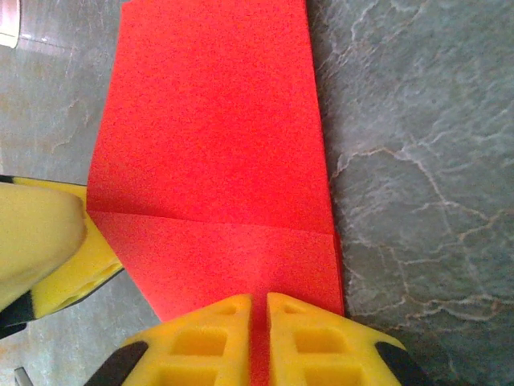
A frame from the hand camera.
Q: For pointing straight at the red paper @ 210,199, is the needed shift up or down in the camera frame?
A: up
Q: How far left or right should I steer the arm to line up with the red paper @ 210,199 in inches?
A: 0.6 inches to the left
Q: Estimate how much forward motion is left before the fingertips draw even with the red paper @ 210,199. In inches, please.
A: around 0.7 inches
